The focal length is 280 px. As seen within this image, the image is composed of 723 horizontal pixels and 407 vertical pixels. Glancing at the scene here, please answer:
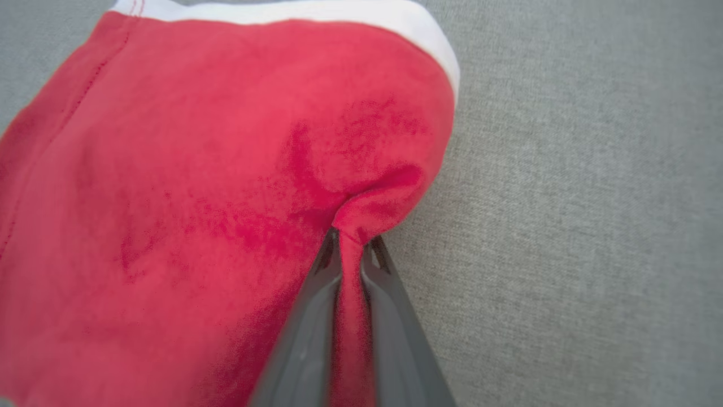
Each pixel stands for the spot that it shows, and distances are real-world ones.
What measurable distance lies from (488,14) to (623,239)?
128 mm

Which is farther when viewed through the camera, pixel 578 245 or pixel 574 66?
pixel 574 66

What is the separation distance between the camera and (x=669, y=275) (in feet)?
0.32

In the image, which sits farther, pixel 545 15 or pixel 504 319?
pixel 545 15

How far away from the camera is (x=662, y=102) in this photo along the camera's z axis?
4.55 inches

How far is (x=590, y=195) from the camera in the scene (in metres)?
0.11

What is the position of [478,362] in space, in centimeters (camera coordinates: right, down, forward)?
(4.4, 5.3, 10.2)

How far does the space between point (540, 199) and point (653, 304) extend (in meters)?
0.06

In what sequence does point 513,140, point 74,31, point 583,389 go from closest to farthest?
point 583,389
point 513,140
point 74,31

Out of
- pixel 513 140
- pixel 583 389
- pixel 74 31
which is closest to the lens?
pixel 583 389

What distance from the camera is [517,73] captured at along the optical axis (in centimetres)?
12.9

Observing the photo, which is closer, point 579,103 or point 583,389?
point 583,389

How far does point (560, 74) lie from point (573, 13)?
43 millimetres

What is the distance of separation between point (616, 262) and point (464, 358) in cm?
6.9

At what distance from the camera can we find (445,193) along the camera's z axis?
0.12 meters

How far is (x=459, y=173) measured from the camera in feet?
0.39

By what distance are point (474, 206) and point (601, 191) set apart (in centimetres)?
5.1

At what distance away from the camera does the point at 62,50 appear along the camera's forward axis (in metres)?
0.19

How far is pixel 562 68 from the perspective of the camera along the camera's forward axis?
0.13 meters

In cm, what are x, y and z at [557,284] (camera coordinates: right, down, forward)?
(7.5, 2.4, 10.3)

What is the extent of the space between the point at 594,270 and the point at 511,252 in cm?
3.1

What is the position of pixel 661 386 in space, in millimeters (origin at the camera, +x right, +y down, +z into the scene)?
(107, 59, 91)

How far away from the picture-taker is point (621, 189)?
10.8 centimetres
